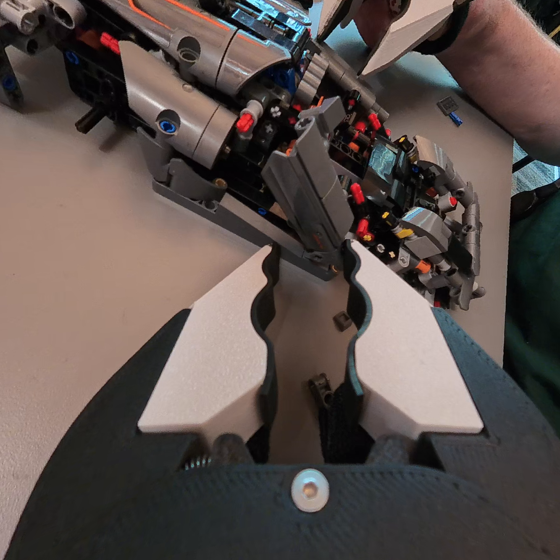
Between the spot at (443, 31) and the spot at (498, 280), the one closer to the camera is the spot at (443, 31).
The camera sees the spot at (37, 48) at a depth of 5.3 inches.
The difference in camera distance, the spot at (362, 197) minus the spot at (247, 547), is 4.2 inches.
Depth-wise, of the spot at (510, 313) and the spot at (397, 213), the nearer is the spot at (397, 213).
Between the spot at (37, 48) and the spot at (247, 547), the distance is 7.2 inches.
